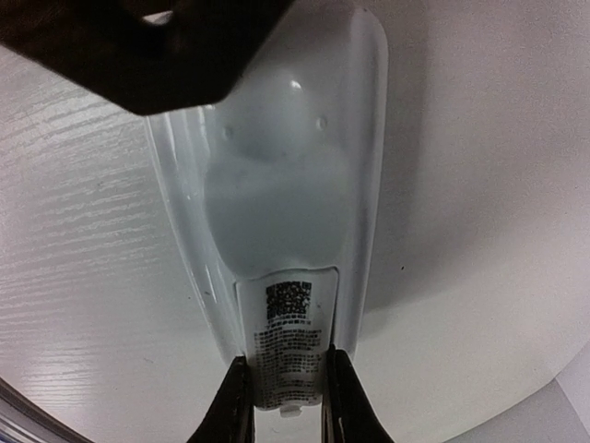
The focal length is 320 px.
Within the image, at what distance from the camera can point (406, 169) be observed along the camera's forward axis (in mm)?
88

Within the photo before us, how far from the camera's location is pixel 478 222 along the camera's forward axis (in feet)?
0.349

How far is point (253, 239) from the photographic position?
71 mm

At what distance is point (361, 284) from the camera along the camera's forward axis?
4.30 inches

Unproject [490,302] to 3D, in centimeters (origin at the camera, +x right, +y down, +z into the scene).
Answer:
(10.8, 4.3, 14.2)

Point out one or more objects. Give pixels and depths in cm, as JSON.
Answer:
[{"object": "printed label cover", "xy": [288, 341], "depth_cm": 8.0}, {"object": "remote control", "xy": [285, 175], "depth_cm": 6.7}]

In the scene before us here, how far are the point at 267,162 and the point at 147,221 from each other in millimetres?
39

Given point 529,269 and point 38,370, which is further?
point 529,269

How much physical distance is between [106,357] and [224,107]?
0.113 m

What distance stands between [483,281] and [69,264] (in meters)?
0.168

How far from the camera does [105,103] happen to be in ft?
0.204

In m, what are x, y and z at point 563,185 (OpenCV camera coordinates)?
(0.127, -0.017, 0.107)

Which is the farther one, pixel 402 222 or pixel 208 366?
pixel 208 366

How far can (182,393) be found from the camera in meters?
0.132

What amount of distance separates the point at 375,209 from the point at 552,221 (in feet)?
0.352

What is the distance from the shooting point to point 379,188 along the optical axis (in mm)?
89

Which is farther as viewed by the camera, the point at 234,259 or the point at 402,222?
the point at 402,222

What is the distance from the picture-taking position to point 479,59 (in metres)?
0.072
